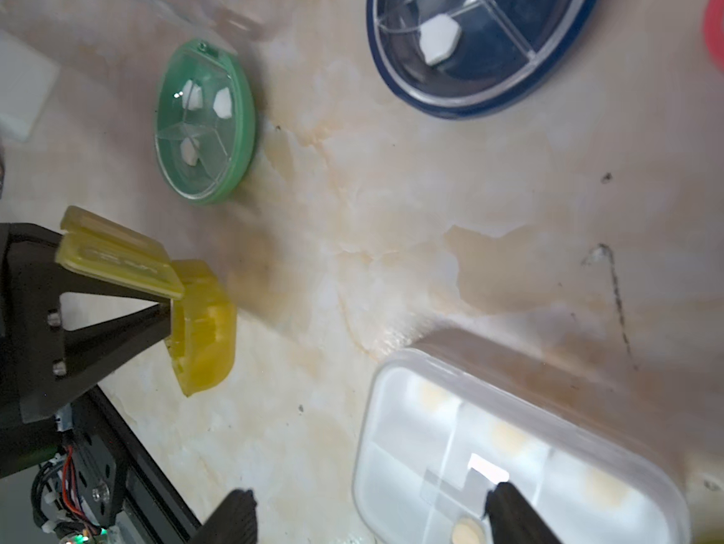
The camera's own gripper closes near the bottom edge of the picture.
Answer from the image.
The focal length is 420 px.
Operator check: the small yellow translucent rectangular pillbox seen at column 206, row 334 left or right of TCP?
Pretty sure it's left.
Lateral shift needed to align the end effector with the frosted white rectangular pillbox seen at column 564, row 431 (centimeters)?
Should be 5.6 cm right.
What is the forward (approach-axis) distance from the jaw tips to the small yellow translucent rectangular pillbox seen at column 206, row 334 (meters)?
Roughly 0.095 m.
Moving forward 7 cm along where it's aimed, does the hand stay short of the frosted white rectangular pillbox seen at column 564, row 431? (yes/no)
no
